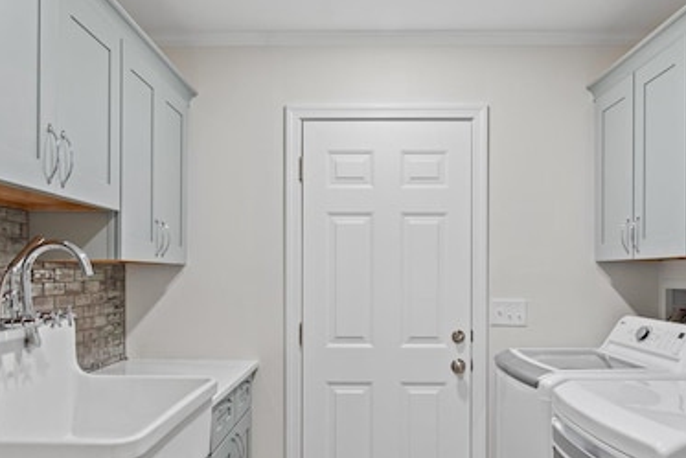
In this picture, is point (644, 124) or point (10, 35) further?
point (644, 124)

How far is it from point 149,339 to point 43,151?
1.63m

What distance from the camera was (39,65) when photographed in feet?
5.64

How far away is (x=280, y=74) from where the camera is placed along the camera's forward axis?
3258 millimetres

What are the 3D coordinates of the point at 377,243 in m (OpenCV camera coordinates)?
(0.17, 0.07, 3.20)

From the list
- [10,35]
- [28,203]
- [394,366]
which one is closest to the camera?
[10,35]

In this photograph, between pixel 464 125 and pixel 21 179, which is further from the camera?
pixel 464 125

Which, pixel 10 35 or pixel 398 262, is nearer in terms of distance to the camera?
pixel 10 35

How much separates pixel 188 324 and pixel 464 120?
161 cm

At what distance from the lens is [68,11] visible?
192 cm

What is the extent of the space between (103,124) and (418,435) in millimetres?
1960

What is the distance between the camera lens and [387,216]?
10.5ft

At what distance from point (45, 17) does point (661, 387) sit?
2.16 m

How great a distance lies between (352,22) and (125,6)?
0.97 m

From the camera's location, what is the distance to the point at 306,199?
3.22 m

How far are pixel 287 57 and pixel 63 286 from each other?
1476 mm

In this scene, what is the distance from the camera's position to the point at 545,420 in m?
2.26

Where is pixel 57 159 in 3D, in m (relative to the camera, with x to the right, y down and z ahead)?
(-0.75, -0.18, 1.81)

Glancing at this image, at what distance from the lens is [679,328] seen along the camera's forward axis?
2.57 m

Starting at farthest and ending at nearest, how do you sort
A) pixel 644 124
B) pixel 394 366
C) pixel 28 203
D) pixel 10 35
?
1. pixel 394 366
2. pixel 644 124
3. pixel 28 203
4. pixel 10 35

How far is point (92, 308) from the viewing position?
111 inches

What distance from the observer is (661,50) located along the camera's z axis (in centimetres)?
253

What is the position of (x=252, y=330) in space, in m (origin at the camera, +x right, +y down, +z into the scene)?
(-0.42, 0.48, 3.20)
